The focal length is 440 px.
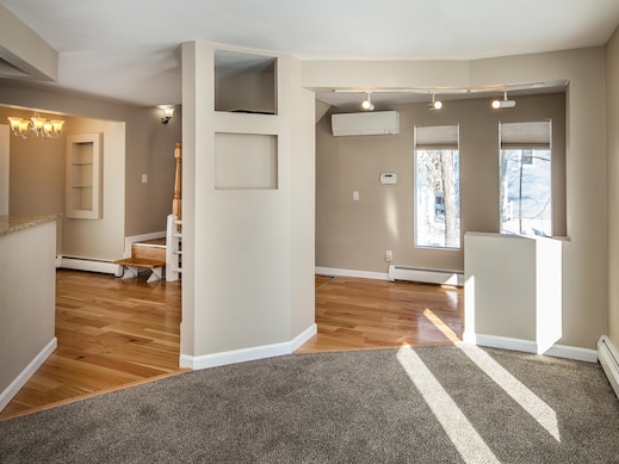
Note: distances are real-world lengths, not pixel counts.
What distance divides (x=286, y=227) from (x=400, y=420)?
1.63 metres

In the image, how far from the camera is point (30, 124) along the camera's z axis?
5616 mm

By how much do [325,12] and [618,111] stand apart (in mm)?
2014

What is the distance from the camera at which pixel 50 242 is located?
11.0 feet

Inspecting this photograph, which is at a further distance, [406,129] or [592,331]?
[406,129]

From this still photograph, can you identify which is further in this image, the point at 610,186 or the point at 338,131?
the point at 338,131

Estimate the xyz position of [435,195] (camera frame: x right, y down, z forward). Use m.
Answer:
(1.67, -0.49, 5.89)

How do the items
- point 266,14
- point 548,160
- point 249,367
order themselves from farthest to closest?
point 548,160 → point 249,367 → point 266,14

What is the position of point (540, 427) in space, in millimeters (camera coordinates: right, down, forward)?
(1223, 1036, 2358)

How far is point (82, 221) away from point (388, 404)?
556cm

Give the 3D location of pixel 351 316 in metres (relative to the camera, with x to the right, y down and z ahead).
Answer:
(0.42, 0.86, 4.46)

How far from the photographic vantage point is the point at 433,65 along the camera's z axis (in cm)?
365

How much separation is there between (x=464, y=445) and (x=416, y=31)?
8.27 feet

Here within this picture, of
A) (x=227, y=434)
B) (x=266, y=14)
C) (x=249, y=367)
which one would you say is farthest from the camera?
(x=249, y=367)

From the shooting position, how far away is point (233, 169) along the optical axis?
130 inches

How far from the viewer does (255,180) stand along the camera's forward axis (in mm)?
3393

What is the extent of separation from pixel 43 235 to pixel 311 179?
2145 millimetres

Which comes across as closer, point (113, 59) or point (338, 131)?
point (113, 59)

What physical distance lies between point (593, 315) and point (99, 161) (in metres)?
6.14

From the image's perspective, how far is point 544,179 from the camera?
5299 millimetres

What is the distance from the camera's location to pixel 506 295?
3545 mm

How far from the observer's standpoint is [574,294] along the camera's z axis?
133 inches

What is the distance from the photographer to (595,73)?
3.26m
